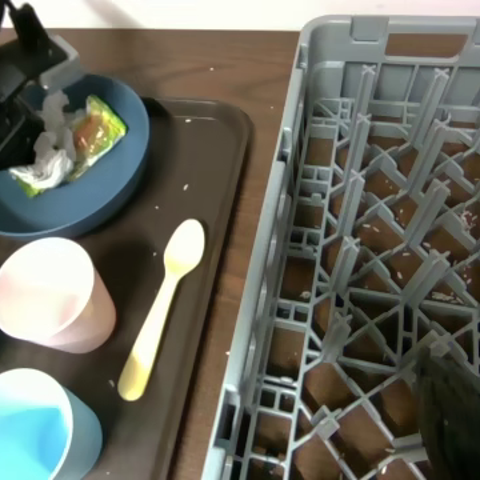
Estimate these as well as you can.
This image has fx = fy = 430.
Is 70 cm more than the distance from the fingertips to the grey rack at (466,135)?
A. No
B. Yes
B
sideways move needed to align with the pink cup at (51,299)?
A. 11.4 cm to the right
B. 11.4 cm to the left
B
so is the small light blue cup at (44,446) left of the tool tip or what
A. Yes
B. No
A
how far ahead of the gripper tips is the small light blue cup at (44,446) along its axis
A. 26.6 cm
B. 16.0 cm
B
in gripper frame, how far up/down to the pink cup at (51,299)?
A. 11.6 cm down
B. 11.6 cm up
A
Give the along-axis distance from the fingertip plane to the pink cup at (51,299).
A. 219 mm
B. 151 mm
A
